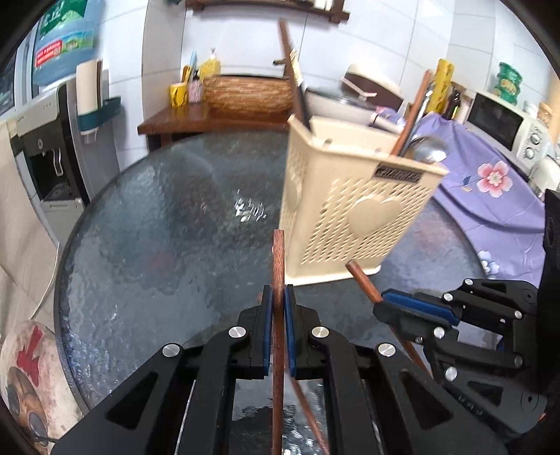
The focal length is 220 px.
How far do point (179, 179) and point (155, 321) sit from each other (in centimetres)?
25.8

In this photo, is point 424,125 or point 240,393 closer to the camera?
point 240,393

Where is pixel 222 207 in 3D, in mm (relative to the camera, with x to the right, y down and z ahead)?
(-84, -42, 306)

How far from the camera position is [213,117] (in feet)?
2.056

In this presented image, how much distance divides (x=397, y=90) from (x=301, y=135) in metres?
1.026

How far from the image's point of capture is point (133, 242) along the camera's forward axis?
23.4 cm

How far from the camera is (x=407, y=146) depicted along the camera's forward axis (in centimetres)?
18.5

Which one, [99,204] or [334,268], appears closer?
[334,268]

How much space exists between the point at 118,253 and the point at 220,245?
139mm

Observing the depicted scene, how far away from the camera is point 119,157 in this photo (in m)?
0.679

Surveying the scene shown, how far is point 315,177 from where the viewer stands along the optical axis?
132mm

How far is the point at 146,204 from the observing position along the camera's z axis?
28.7cm

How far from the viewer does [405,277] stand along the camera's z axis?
26.0 cm

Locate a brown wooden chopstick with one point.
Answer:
[278, 259]

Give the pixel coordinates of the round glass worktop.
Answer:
(168,224)

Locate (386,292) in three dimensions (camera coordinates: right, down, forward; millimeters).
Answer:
(72, 38, 129)

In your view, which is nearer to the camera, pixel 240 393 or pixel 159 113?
pixel 240 393

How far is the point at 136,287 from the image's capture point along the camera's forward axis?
0.633 feet

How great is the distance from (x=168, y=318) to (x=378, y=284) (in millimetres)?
244
